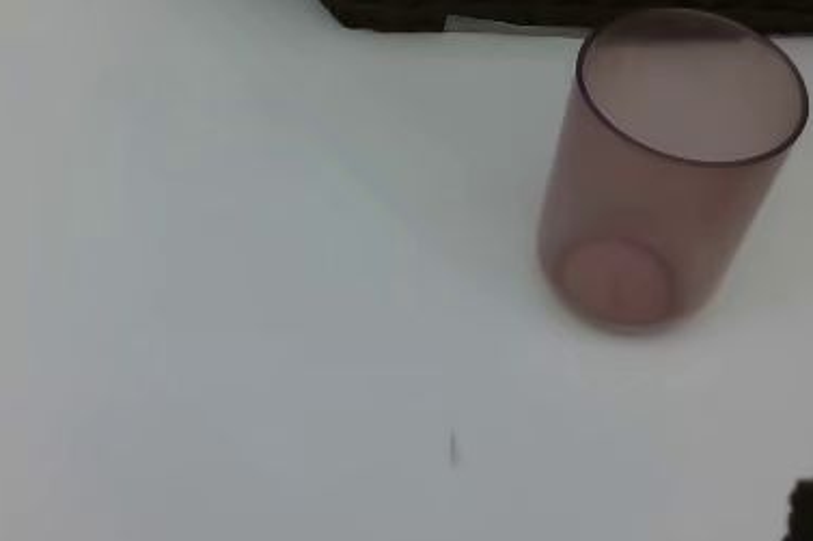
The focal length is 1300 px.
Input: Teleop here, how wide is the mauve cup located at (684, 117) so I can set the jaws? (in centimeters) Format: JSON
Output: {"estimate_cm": 6.4}
